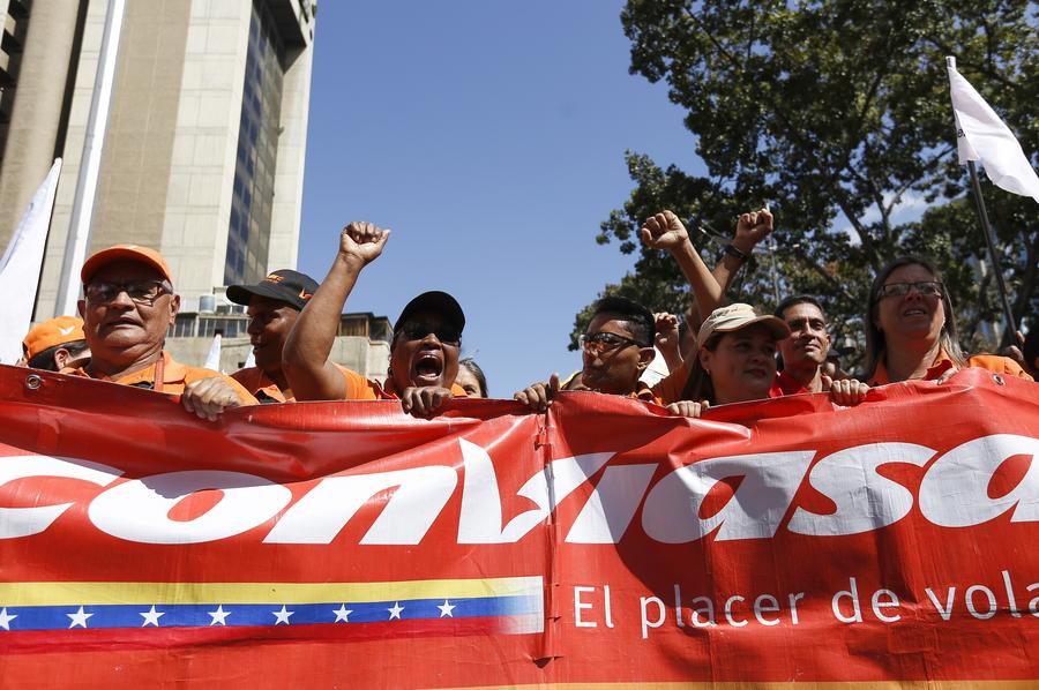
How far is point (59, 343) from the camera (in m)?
4.094
